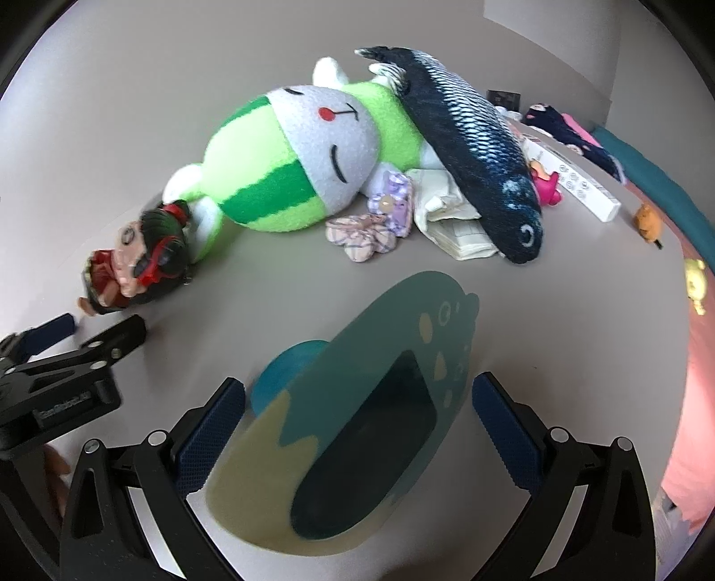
Which is farther out, the surface at 420,405 or the pink toy at 548,186? Answer: The pink toy at 548,186
Given the dark blue fish plush at 474,148 and the white box at 577,188, return the one farther from the camera. Answer: The white box
How much distance separates the camera from the surface at 400,477? Answer: 3.3 in
Q: distance between the doll at 139,264 and the dark blue fish plush at 474,148? Answer: 8.4 in
Can you tell how far the doll at 139,264 is from the camera? Answer: 4.7 in
i need the depth for the surface at 199,286 Answer: 6.0 in
Depth of the surface at 397,238 from the viewer? Answer: 6.6 in
What's the depth of the green striped rabbit plush at 291,170 in this frame? Answer: 5.7 in
